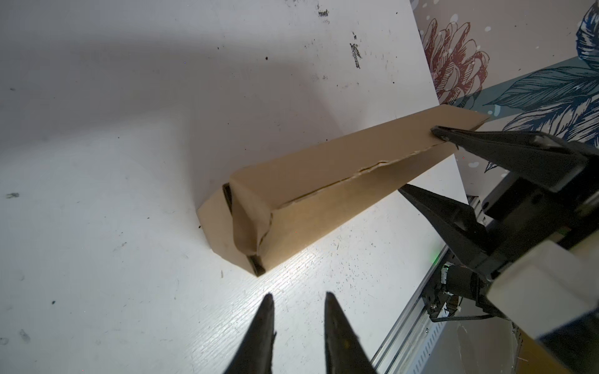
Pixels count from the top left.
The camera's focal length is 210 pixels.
Operator: I need to know which is nearer the camera, the point at (440,327) or the point at (236,53).
Robot: The point at (236,53).
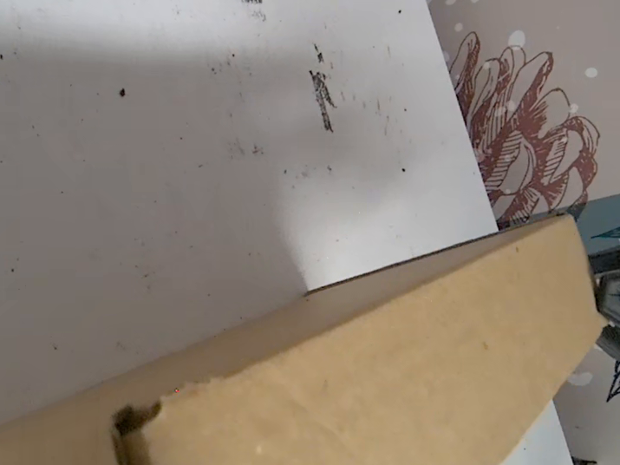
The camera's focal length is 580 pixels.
Operator: I need to know which is nearer the camera, the point at (476,52) or the point at (285,5).
Robot: The point at (285,5).
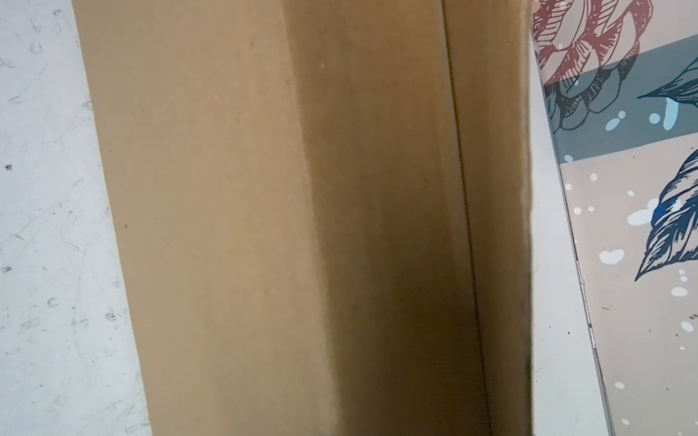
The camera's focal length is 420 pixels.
Operator: I need to know which is nearer the camera, the point at (643,274) or the point at (362,267).
Robot: The point at (362,267).
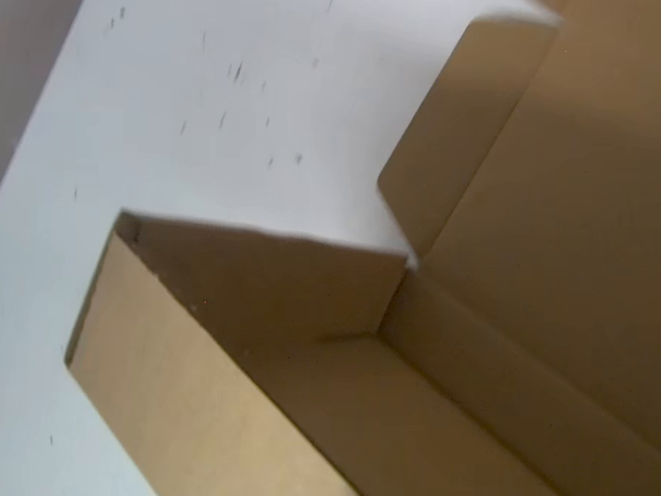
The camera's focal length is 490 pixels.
Operator: I need to know which is nearer the camera, the point at (607,134) or the point at (5,134).
Robot: The point at (607,134).
